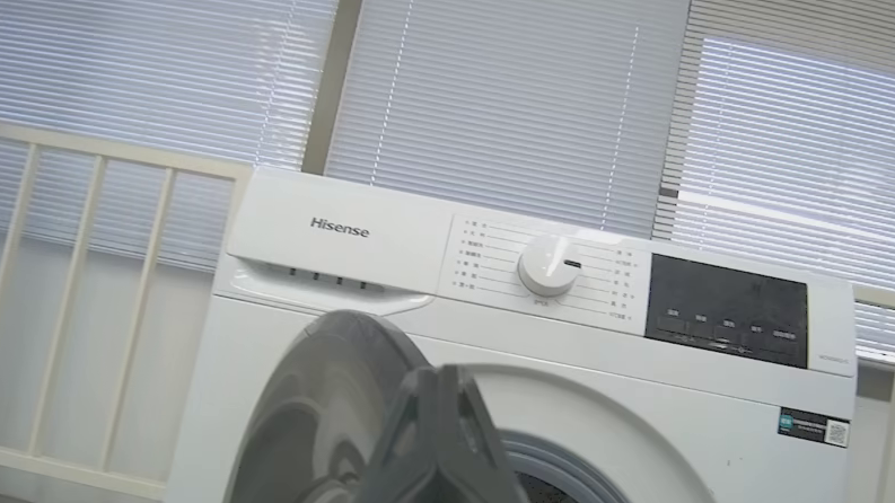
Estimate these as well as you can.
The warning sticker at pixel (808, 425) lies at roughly 18.0 inches from the camera.
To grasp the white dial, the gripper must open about 2.1 inches.
